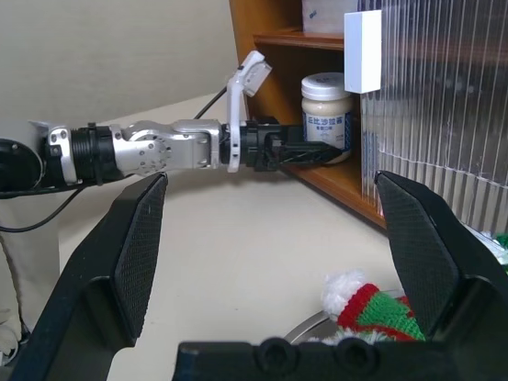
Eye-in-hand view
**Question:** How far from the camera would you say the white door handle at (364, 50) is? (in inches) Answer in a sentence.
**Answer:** The z-distance from the camera to the white door handle at (364, 50) is 10.3 inches.

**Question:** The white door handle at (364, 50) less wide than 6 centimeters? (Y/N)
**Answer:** Y.

